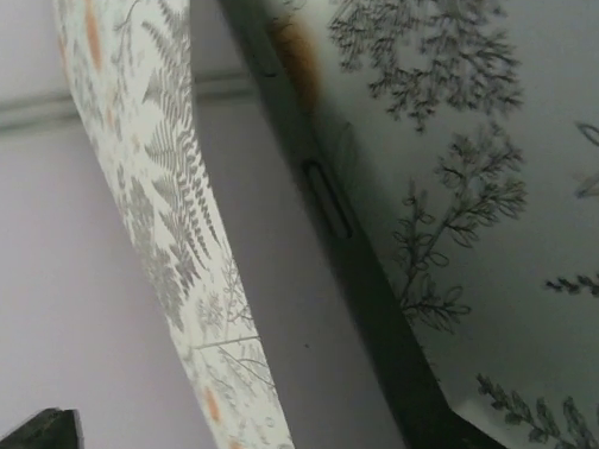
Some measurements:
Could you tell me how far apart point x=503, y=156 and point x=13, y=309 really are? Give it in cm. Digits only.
39.8
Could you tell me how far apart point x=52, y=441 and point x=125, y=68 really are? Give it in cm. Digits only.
24.5
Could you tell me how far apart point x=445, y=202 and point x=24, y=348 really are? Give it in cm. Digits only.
36.6
